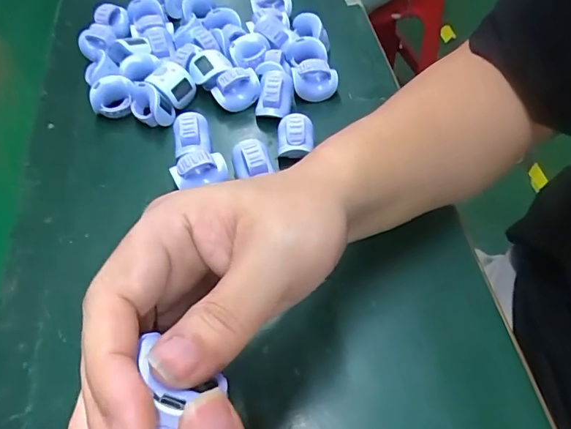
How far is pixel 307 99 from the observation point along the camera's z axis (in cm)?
41.6

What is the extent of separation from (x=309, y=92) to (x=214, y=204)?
0.828ft

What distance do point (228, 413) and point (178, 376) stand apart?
2.0 cm

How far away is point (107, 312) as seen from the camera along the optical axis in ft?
0.492

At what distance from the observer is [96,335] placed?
0.146 meters

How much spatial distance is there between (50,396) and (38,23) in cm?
69.6

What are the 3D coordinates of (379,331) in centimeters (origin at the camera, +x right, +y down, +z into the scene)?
(6.0, 7.5, 29.9)

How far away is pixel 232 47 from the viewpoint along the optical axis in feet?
1.389

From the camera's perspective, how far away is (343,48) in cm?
45.1

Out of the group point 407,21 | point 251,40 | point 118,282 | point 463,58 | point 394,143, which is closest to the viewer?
point 118,282

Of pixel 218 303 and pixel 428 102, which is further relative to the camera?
pixel 428 102

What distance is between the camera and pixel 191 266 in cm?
18.5

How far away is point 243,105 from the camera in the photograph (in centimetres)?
41.1

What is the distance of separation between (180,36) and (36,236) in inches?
9.18

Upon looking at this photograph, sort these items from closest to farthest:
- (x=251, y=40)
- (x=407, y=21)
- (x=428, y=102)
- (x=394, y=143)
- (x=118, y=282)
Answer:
(x=118, y=282) < (x=394, y=143) < (x=428, y=102) < (x=251, y=40) < (x=407, y=21)

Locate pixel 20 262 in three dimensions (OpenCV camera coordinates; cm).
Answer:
(-19.2, 3.5, 32.9)

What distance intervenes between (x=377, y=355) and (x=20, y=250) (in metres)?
0.263

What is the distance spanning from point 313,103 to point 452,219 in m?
0.163

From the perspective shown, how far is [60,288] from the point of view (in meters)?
0.317

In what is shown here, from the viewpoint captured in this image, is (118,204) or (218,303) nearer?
(218,303)

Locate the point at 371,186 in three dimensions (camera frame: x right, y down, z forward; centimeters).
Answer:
(4.5, -1.5, 24.7)

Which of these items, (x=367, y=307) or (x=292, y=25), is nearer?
(x=367, y=307)

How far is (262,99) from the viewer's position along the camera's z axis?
39.6cm
